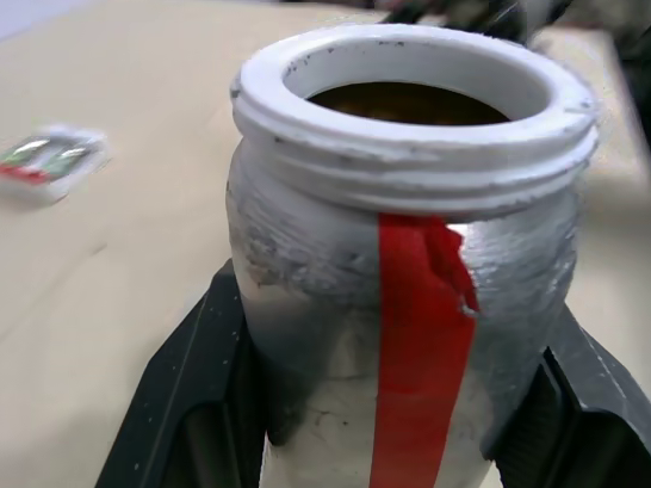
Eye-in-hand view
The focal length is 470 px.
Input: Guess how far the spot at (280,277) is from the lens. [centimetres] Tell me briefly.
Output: Around 5.6 centimeters.
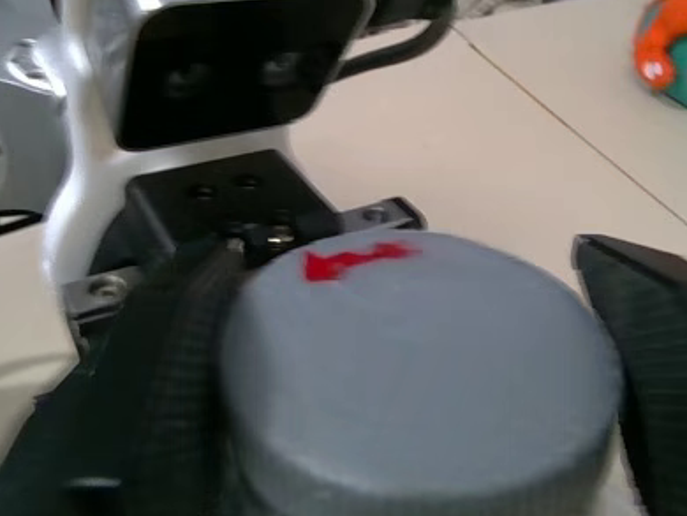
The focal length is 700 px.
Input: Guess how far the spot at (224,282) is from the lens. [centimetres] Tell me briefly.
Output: Around 9.2 centimeters.
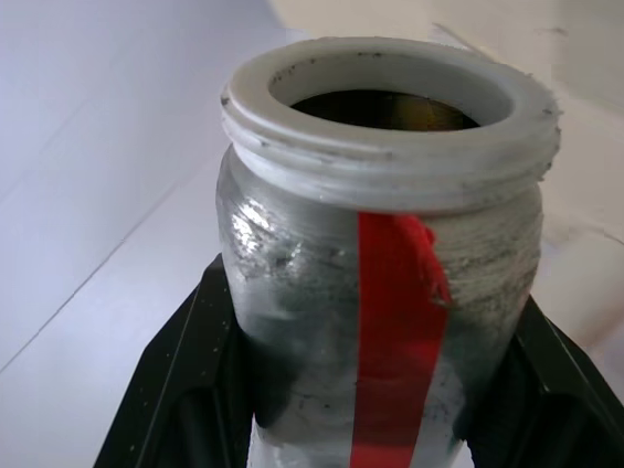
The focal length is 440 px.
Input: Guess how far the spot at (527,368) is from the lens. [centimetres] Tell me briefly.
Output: Around 6.2 centimeters.
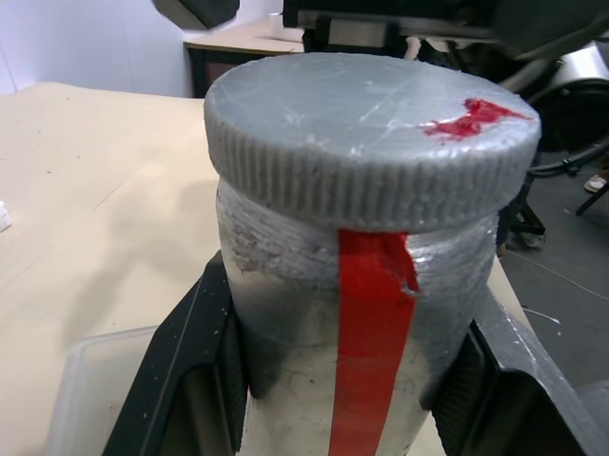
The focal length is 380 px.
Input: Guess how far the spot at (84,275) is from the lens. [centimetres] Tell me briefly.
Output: Around 28.8 centimeters.
